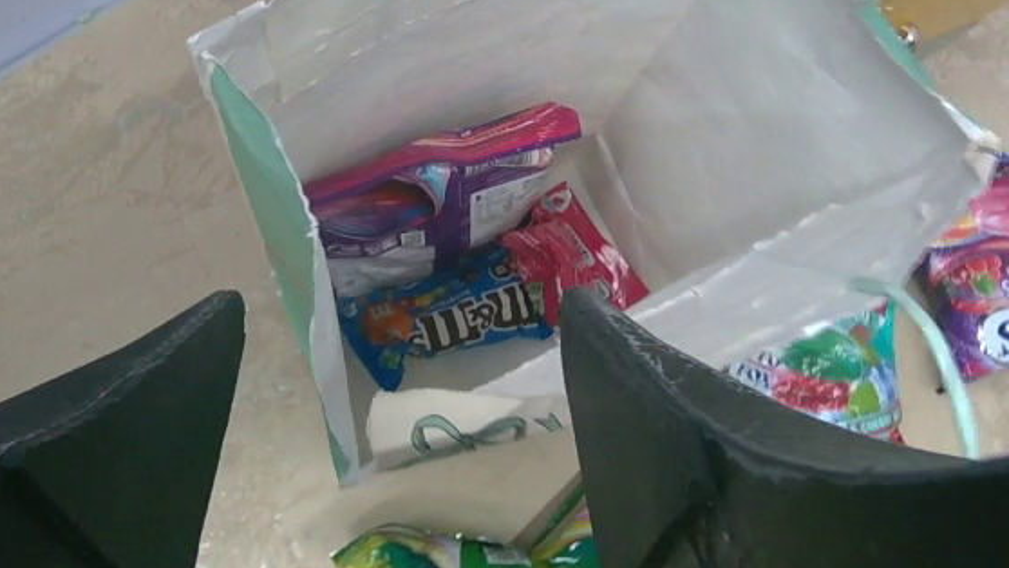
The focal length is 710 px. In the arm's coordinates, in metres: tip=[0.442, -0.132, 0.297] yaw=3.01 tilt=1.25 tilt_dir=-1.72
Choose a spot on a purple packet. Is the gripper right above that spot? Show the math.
Purple packet: pixel (400, 216)
Going straight down, the gripper lands at: (396, 428)
Offset right in the picture ≈ 0.000 m
Offset up in the picture ≈ 0.086 m
Picture right, in the arm's axes = (cos(yaw), sin(yaw)) = (cos(3.01), sin(3.01)) = (-0.991, 0.131)
Picture up, in the arm's axes = (-sin(yaw), cos(yaw)) = (-0.131, -0.991)
Move = offset right * picture right + offset up * picture up = 0.000 * (-0.991, 0.131) + 0.086 * (-0.131, -0.991) = (-0.011, -0.085) m
Goal = tip + move = (0.442, -0.132) + (-0.011, -0.085) = (0.431, -0.217) m
Length of the move = sqrt((-0.011)^2 + (-0.085)^2) = 0.086 m
Lined up (within 0.02 m)? 0.086 >= 0.02, so no
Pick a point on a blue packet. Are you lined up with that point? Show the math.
Blue packet: pixel (476, 302)
Going straight down, the gripper lands at: (396, 428)
Offset right in the picture ≈ 0.044 m
Offset up in the picture ≈ 0.064 m
Picture right, in the arm's axes = (cos(yaw), sin(yaw)) = (cos(3.01), sin(3.01)) = (-0.991, 0.131)
Picture up, in the arm's axes = (-sin(yaw), cos(yaw)) = (-0.131, -0.991)
Move = offset right * picture right + offset up * picture up = 0.044 * (-0.991, 0.131) + 0.064 * (-0.131, -0.991) = (-0.052, -0.058) m
Goal = tip + move = (0.442, -0.132) + (-0.052, -0.058) = (0.390, -0.190) m
Length of the move = sqrt((-0.052)^2 + (-0.058)^2) = 0.078 m
Lined up (within 0.02 m)? 0.078 >= 0.02, so no
